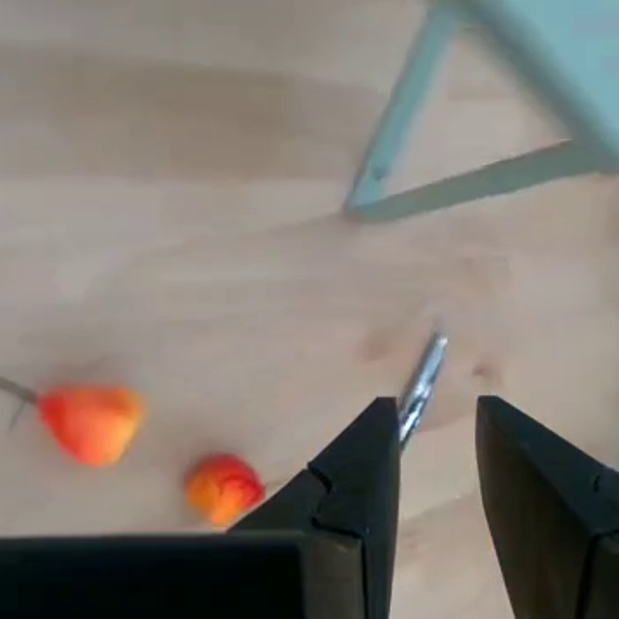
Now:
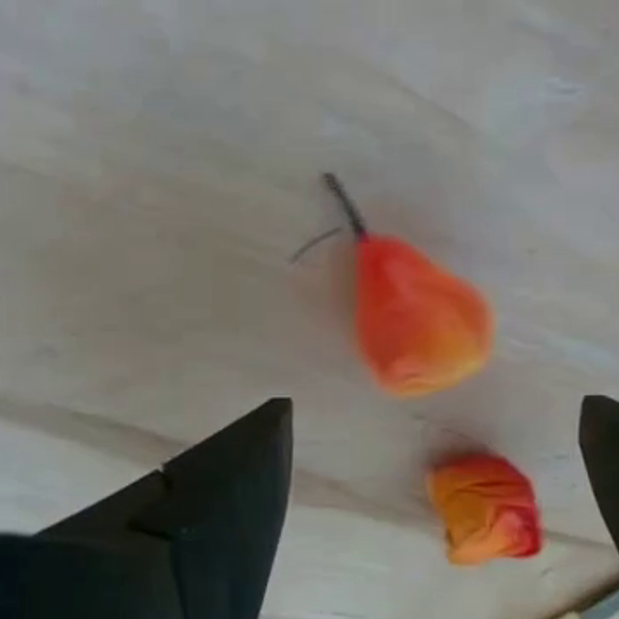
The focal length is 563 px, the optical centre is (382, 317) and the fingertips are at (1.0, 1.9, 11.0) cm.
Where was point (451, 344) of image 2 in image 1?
[110, 426]
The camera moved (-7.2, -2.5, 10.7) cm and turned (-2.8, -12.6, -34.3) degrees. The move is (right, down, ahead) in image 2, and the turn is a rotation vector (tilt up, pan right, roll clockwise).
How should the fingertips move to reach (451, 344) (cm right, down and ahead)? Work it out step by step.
Match in image 1: (110, 426)
Lens distortion: small
Corrected for the turn = (110, 426) rotated by (2.8, 12.6, 34.3) degrees = (239, 268)
Parallax in x = 239 - 451 = -212 px
Pixels from centre = 239 - 382 = -143 px
Depth = (focal length * move right - pixels from centre * move ahead) / parallax = (563 * (-7.2) - (-143) * 10.7) / (-212) = (-4053.6 - (-1530.1)) / (-212) = -2523.5 / (-212) = 11.9 cm
Right of the camera = (x - centre x) * depth / focal length = (451 - 382) * 11.9 / 563 = 1.5 cm
Down from the camera = (y - centre y) * depth / focal length = (344 - 317) * 11.9 / 563 = 0.6 cm
Offset = (right, down, depth) - fingertips = (1.5, 0.6, 11.9) - (1.0, 1.9, 11.0) = (0.5, -1.3, 0.9) cm
Between the fingers? maybe
